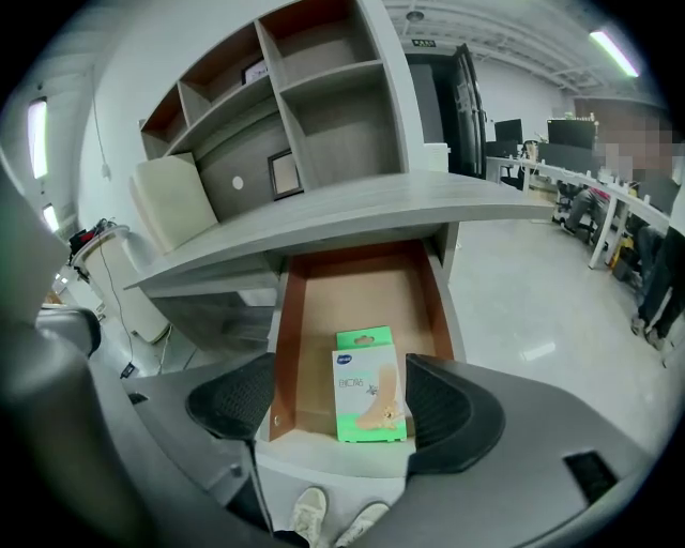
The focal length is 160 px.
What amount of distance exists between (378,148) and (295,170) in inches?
10.05

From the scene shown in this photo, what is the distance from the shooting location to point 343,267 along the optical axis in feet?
0.847

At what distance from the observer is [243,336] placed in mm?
631

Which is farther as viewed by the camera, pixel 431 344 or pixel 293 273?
pixel 293 273

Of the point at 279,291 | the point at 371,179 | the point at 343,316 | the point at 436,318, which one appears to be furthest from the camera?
the point at 371,179

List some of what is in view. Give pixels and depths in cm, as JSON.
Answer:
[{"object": "box", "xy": [366, 391], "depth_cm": 14.6}, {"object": "drawer", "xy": [353, 284], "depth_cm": 23.7}]

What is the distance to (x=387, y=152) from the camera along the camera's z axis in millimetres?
394

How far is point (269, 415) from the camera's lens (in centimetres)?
12.8

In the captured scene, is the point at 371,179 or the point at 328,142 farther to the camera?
the point at 328,142

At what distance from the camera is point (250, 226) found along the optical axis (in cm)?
19.7

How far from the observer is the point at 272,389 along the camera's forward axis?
76mm

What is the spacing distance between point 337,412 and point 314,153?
0.599m

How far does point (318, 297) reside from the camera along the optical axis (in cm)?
24.2

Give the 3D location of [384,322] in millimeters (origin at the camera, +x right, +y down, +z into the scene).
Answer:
(57, 61, 199)

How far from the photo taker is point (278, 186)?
468 mm

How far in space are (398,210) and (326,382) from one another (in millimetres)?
201

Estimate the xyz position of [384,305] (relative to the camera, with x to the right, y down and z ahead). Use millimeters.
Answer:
(60, 41, 210)

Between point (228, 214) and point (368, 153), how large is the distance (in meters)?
0.594
